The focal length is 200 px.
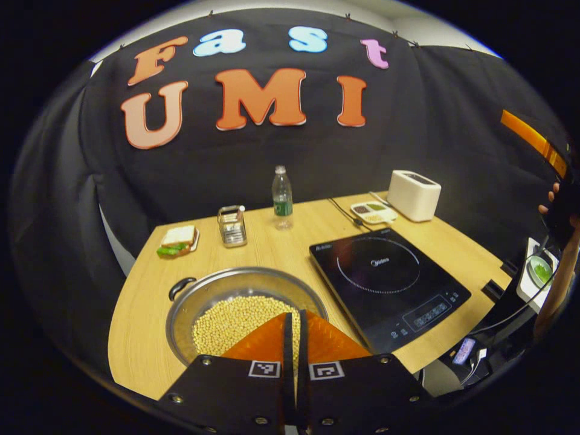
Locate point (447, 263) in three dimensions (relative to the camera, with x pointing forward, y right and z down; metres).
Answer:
(0.387, 0.439, 0.146)

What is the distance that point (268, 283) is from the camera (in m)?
0.353

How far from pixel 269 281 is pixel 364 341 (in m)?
0.222

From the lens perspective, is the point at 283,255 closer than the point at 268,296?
No

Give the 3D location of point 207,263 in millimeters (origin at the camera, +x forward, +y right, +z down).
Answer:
(476, -226, 143)

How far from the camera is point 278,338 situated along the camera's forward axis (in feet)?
0.296

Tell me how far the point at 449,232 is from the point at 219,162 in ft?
2.999

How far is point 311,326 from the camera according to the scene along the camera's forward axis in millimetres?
104

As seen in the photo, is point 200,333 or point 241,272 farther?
point 241,272

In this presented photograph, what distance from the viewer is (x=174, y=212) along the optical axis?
0.730 m

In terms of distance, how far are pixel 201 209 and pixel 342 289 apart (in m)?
0.679

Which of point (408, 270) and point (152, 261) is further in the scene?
point (152, 261)

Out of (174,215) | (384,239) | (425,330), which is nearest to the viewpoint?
(425,330)

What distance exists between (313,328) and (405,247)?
1.352ft

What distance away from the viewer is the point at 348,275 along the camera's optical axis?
35.2 cm

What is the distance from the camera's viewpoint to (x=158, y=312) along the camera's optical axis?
1.002 feet

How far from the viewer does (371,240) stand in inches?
17.86

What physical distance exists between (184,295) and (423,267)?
0.491 m

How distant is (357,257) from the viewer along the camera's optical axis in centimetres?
40.3

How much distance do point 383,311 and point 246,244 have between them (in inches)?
16.55

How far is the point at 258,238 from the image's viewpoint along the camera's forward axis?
1.906 feet

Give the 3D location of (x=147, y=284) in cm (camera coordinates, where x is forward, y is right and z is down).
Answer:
(38.0, -38.4, 20.4)

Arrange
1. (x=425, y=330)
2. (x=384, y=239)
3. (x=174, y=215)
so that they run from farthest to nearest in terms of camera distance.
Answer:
(x=174, y=215), (x=384, y=239), (x=425, y=330)
